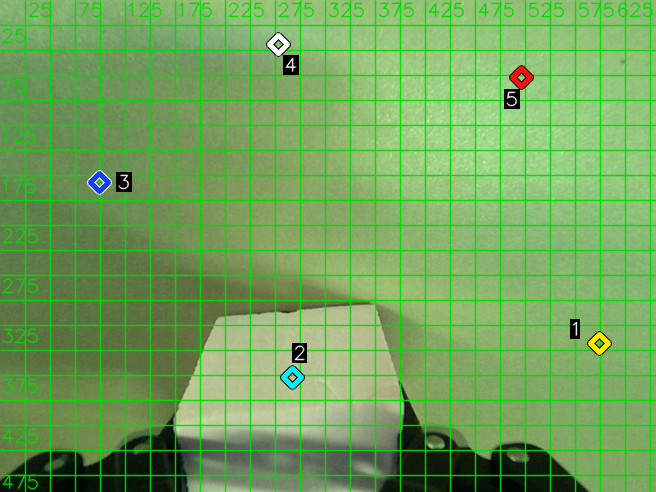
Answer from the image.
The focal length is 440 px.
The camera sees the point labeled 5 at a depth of 14.5 centimetres.
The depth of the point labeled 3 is 15.0 centimetres.
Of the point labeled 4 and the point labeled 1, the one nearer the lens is the point labeled 4.
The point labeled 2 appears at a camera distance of 12.4 centimetres.
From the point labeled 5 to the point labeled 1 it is 11.4 centimetres.
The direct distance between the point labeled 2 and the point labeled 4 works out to 10.4 centimetres.
